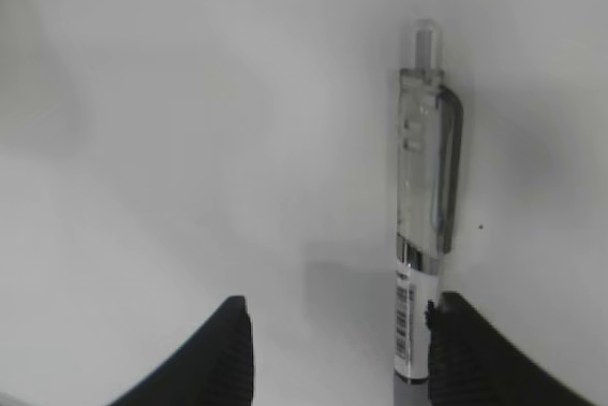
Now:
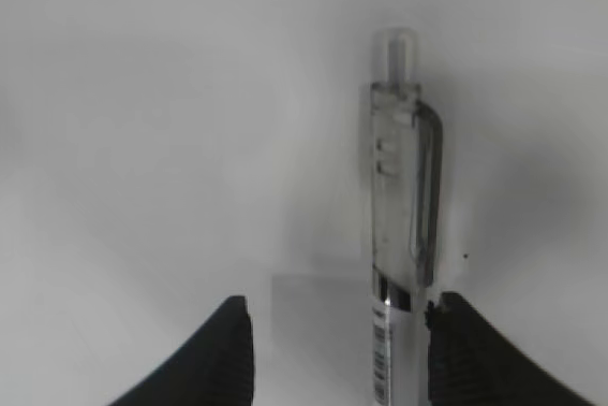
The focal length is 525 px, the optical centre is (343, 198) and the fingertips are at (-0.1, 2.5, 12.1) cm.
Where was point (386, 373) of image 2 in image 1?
[407, 329]
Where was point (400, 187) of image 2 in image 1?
[424, 162]
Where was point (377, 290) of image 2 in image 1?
[401, 255]
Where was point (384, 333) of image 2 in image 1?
[406, 293]
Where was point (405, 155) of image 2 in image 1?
[429, 133]
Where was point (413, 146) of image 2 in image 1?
[436, 125]
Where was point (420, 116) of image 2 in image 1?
[443, 99]
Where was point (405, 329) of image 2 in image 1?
[425, 289]
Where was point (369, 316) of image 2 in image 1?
[392, 279]
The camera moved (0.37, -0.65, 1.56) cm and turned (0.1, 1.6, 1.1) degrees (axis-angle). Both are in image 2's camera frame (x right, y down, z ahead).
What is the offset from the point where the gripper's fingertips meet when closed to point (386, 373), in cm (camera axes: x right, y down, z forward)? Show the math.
Match in image 1: (407, 329)
Lens distortion: small
With the camera's turn undone = (407, 329) rotated by (-0.1, -1.6, -1.1) degrees = (395, 328)
Parallax in y = 328 − 373 = -45 px
Pixels from centre = 328 − 198 = 130 px
Depth = (focal length × move down − pixels from centre × move ahead) ÷ parallax = (525 × (-0.65) − 130 × 1.56) ÷ (-45) = (-341.25 − 202.8) ÷ (-45) = -544.05 ÷ (-45) = 12.1 cm
Right of the camera = (x − centre x) × depth ÷ focal length = (386 − 343) × 12.1 ÷ 525 = 1.0 cm
Down from the camera = (y − centre y) × depth ÷ focal length = (373 − 198) × 12.1 ÷ 525 = 4.0 cm
Offset = (right, down, depth) − fingertips = (1.0, 4.0, 12.1) − (-0.1, 2.5, 12.1) = (1.1, 1.5, 0.0) cm
Between the fingers? maybe
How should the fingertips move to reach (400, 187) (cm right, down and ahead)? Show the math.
Match in image 1: (424, 162)
Lens distortion: small
With the camera's turn undone = (424, 162) rotated by (-0.1, -1.6, -1.1) degrees = (408, 162)
Parallax in y = 162 − 187 = -25 px
Pixels from centre = 162 − 198 = -36 px
Depth = (focal length × move down − pixels from centre × move ahead) ÷ parallax = (525 × (-0.65) − (-36) × 1.56) ÷ (-25) = (-341.25 − (-56.16)) ÷ (-25) = -285.09 ÷ (-25) = 11.4 cm
Right of the camera = (x − centre x) × depth ÷ focal length = (400 − 343) × 11.4 ÷ 525 = 1.2 cm
Down from the camera = (y − centre y) × depth ÷ focal length = (187 − 198) × 11.4 ÷ 525 = -0.2 cm
Offset = (right, down, depth) − fingertips = (1.2, -0.2, 11.4) − (-0.1, 2.5, 12.1) = (1.3, -2.7, -0.7) cm
Between the fingers? no
